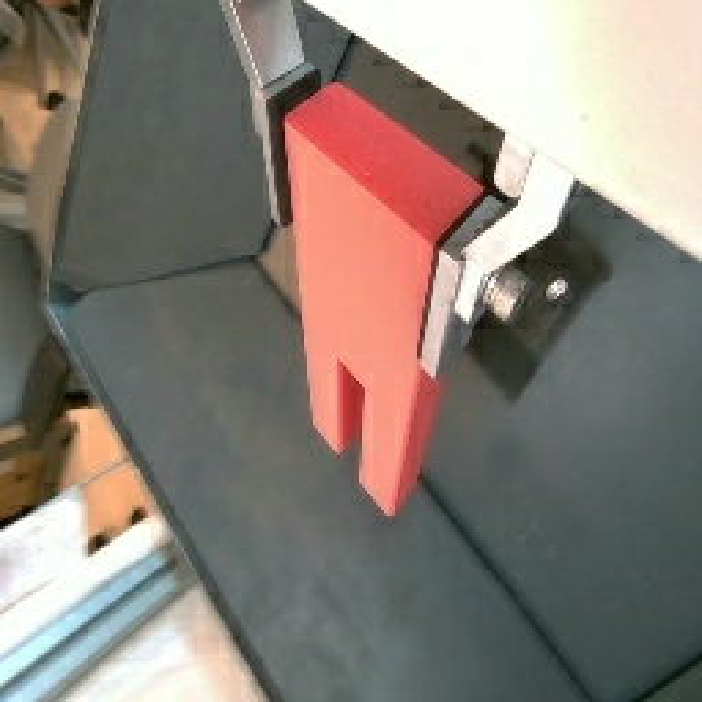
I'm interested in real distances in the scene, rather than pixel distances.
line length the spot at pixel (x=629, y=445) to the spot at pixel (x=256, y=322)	37.5 cm.
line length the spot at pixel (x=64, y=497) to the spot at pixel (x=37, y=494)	272.6 cm.
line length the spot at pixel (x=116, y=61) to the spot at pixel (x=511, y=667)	56.5 cm.
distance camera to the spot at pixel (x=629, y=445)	34.6 cm.
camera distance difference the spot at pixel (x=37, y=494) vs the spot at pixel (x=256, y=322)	204.1 cm.
